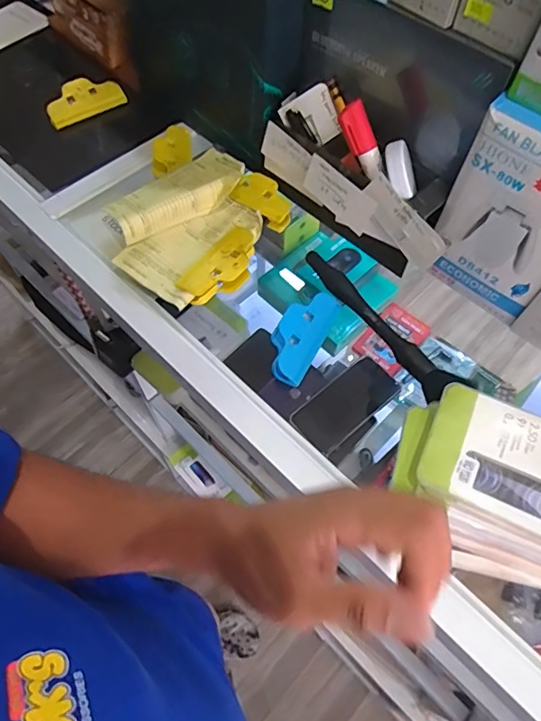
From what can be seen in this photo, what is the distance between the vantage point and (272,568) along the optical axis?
256 mm

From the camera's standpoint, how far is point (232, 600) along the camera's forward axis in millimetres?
1247

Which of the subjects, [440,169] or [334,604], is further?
[440,169]

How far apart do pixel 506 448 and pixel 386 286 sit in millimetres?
438

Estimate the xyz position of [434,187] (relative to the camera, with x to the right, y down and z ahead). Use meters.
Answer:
(0.152, -0.161, 0.442)

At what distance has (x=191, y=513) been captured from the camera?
0.30 meters

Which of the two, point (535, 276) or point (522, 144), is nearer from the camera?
point (522, 144)

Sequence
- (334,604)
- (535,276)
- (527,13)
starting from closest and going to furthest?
1. (334,604)
2. (527,13)
3. (535,276)

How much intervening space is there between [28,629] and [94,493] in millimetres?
159

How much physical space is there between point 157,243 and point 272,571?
1.155 feet

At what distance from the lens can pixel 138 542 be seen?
310mm

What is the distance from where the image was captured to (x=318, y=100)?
0.47m

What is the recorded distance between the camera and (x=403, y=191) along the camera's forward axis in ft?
1.43

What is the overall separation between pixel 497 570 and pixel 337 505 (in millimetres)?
190

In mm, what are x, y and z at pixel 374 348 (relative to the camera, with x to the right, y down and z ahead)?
(164, -19, 751)

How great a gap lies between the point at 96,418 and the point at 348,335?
1035 mm

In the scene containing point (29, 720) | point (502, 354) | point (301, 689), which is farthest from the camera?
point (502, 354)

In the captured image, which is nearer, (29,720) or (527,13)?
(29,720)

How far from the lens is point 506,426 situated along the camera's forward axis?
0.36m

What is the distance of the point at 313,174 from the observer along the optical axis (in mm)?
490

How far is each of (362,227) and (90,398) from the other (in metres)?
1.26

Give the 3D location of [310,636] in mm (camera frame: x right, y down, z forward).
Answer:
(102, 705, 1216)

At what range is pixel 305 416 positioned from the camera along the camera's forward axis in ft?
2.26
